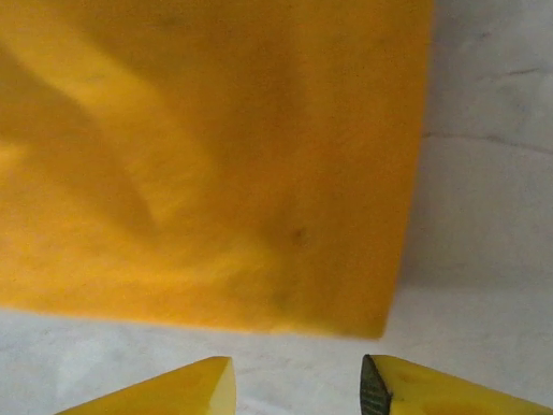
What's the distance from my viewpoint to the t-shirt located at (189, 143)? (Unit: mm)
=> Approx. 92 millimeters
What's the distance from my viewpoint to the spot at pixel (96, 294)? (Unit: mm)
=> Approx. 124 millimeters
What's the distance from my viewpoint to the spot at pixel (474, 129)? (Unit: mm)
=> Approx. 78 millimeters
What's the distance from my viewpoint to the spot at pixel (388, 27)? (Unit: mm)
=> Approx. 71 millimeters
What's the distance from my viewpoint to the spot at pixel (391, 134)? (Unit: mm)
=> Approx. 81 millimeters
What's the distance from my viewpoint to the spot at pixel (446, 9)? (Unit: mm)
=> Approx. 69 millimeters
